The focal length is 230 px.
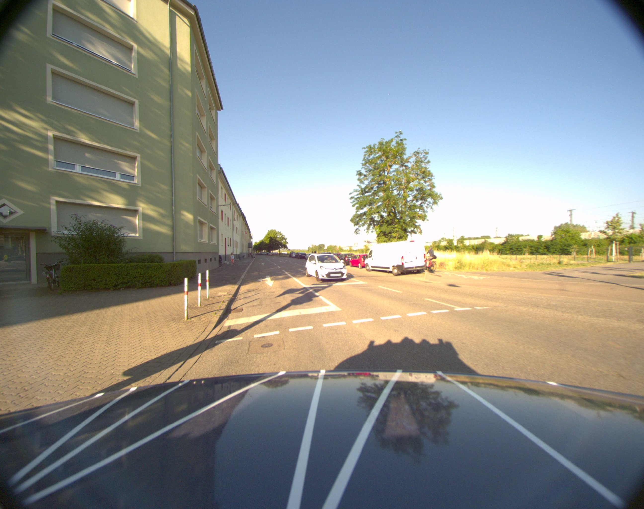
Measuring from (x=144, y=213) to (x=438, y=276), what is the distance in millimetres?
18046

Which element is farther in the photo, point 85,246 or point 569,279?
point 569,279

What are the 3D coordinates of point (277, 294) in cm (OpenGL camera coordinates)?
(-192, -157, -938)

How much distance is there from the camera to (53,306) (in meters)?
7.11

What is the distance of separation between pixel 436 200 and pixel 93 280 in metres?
27.8

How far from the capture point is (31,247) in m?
9.60

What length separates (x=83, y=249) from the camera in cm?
895

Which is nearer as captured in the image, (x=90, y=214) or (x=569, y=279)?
(x=90, y=214)

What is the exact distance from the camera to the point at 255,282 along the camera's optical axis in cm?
1337

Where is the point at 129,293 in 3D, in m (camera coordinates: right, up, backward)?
(-8.04, -1.51, -9.39)

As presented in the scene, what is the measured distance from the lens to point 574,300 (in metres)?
8.03

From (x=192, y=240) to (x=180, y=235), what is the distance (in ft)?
2.42

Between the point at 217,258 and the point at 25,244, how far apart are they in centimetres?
1331

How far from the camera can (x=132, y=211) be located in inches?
480

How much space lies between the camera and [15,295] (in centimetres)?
846

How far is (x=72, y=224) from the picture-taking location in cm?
1071

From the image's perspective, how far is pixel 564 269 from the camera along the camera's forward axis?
59.4 ft

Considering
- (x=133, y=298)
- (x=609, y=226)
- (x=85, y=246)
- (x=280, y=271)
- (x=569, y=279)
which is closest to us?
(x=133, y=298)

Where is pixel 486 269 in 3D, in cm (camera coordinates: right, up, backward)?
(1229, -94, -1707)

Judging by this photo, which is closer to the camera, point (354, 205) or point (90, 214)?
point (90, 214)

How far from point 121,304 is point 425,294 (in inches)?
426

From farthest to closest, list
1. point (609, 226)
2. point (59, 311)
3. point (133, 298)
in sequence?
point (609, 226), point (133, 298), point (59, 311)

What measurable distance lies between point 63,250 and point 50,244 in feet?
1.25
